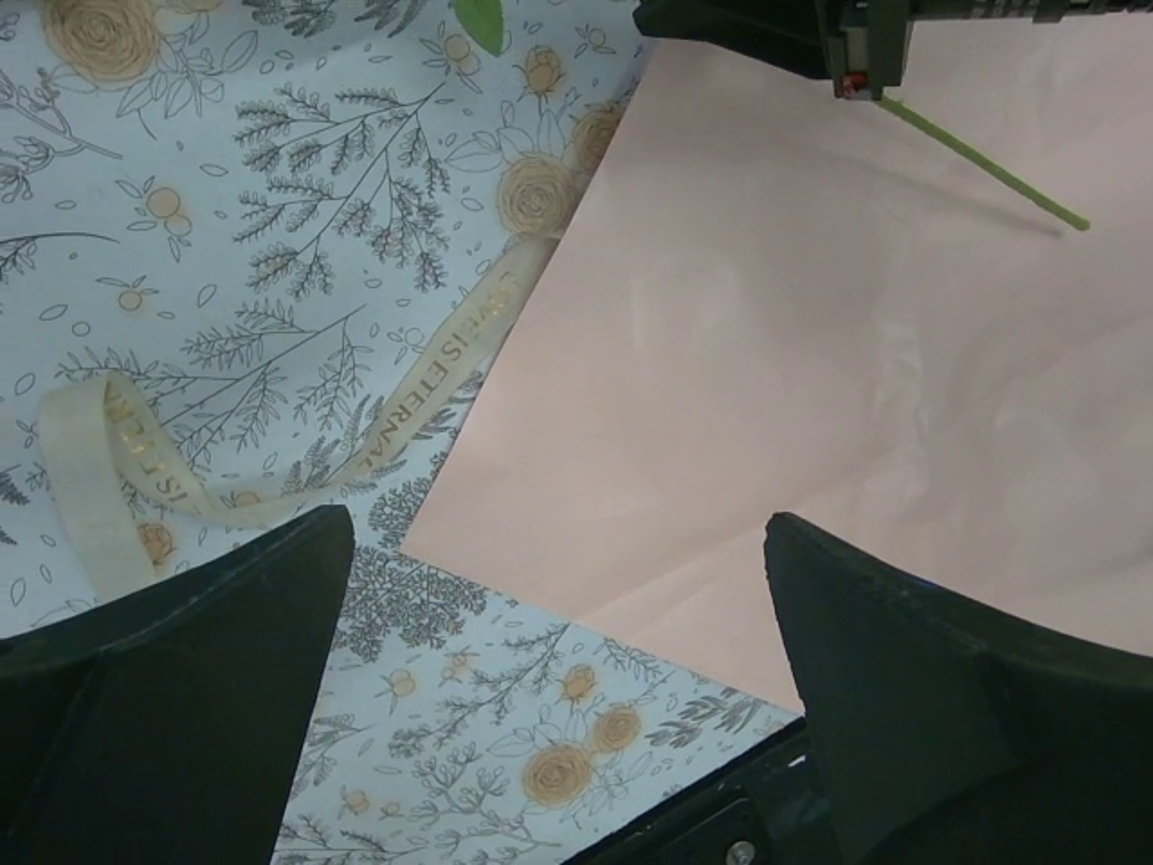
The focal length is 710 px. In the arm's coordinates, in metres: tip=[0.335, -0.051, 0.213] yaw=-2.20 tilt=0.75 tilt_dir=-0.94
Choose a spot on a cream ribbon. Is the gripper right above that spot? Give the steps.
Cream ribbon: at (101, 437)
Spot straight below the gripper: (447, 410)
Error right in the image ~ -0.139 m
Error up in the image ~ -0.004 m
Image right, in the arm's axes = (cos(yaw), sin(yaw)) = (cos(-2.20), sin(-2.20)) = (-0.589, -0.808)
Image up, in the arm's axes = (-sin(yaw), cos(yaw)) = (0.808, -0.589)
Move = error right * image right + error up * image up = -0.139 * (-0.589, -0.808) + (-0.004) * (0.808, -0.589) = (0.079, 0.115) m
New position = tip + move = (0.335, -0.051) + (0.079, 0.115) = (0.414, 0.064) m
Distance to move = sqrt(0.079**2 + 0.115**2) = 0.140 m
Lined up (within 0.02 m)? 0.140 >= 0.02, so no
